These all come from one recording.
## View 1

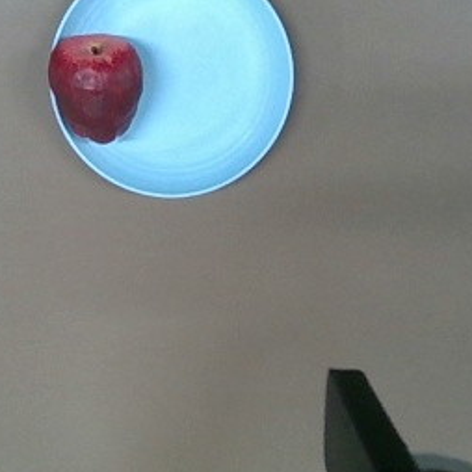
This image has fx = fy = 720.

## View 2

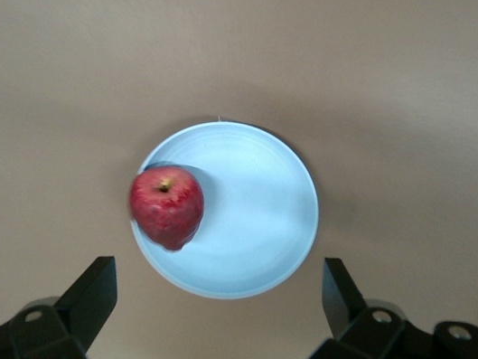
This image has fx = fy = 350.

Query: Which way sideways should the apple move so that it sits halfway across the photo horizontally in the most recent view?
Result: Right
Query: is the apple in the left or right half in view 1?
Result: Left
